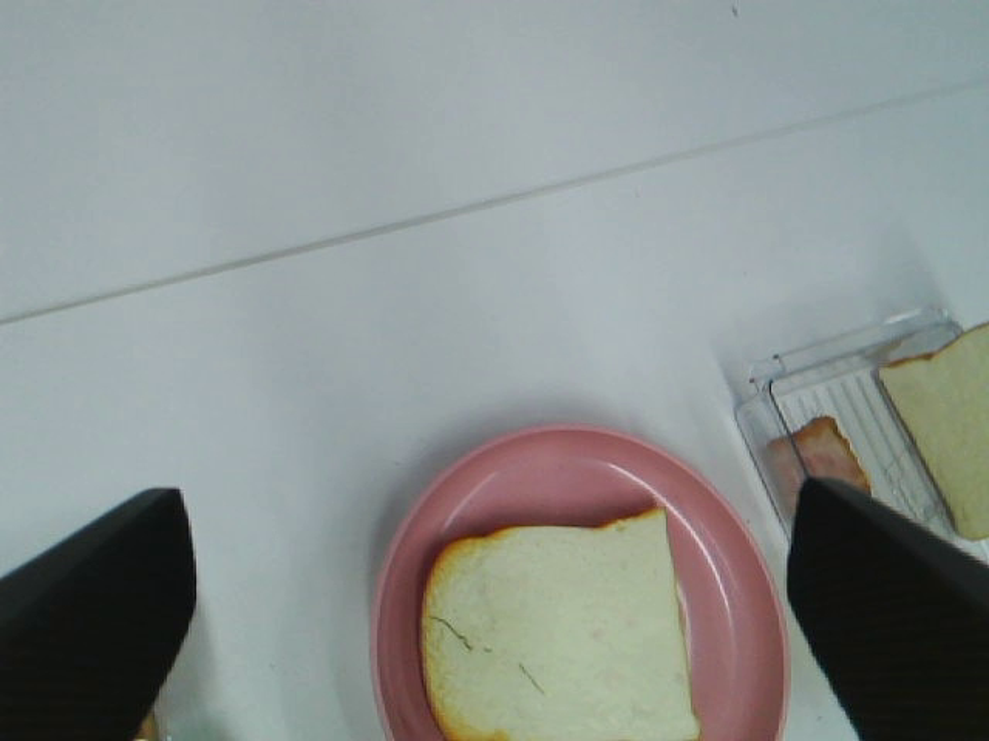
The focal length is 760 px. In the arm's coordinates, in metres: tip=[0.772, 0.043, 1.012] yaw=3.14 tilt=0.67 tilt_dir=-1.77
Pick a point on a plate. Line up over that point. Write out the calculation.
Plate: at (589, 477)
Spot straight below the gripper: (394, 556)
Gap right in the picture ≈ 0.104 m
Gap up in the picture ≈ 0.042 m
Picture right, in the arm's axes = (cos(yaw), sin(yaw)) = (cos(3.14), sin(3.14)) = (-1.000, 0.002)
Picture up, in the arm's axes = (-sin(yaw), cos(yaw)) = (-0.002, -1.000)
Move = gap right × picture right + gap up × picture up = 0.104 × (-1.000, 0.002) + 0.042 × (-0.002, -1.000) = (-0.104, -0.042) m
Target = tip + move = (0.772, 0.043) + (-0.104, -0.042) = (0.668, 0.001) m
Length of the move = √((-0.104)² + (-0.042)²) = 0.112 m
Lined up before the move (within 0.02 m)? 0.112 ≥ 0.02, so no
